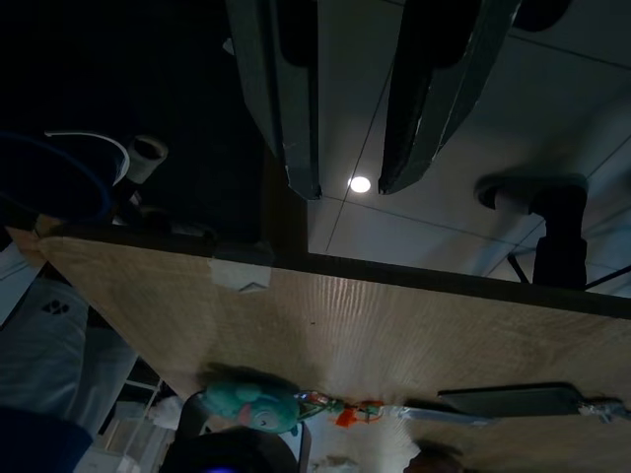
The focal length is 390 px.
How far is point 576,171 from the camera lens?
1017 millimetres

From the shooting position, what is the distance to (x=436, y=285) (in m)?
0.218

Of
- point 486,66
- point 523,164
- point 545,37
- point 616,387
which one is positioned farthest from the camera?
point 523,164

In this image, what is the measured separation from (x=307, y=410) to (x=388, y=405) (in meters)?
0.085

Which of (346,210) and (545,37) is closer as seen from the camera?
(545,37)

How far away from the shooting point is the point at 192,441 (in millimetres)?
389

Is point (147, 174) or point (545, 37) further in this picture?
point (147, 174)

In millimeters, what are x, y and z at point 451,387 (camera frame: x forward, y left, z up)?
(335, -115, -126)

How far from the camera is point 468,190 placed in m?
1.126

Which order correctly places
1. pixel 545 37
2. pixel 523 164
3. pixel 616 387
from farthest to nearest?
pixel 523 164 > pixel 545 37 > pixel 616 387

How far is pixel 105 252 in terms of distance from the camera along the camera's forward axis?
0.774 feet

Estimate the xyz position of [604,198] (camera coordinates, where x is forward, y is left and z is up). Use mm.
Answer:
(1073, -787, 111)

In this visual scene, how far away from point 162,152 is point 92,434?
30.50 inches

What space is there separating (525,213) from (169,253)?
1.084 meters

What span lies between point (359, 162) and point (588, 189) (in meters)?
0.614

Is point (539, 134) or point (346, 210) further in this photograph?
point (346, 210)

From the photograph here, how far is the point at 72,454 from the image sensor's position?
0.907 metres

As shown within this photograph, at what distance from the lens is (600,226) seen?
1156 mm

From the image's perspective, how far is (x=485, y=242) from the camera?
128.5 cm

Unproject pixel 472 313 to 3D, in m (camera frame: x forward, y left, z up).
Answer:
(0.229, -0.091, -0.043)

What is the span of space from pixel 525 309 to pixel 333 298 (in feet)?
0.351

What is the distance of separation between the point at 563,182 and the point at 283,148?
1.176 meters

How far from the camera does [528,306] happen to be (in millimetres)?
215
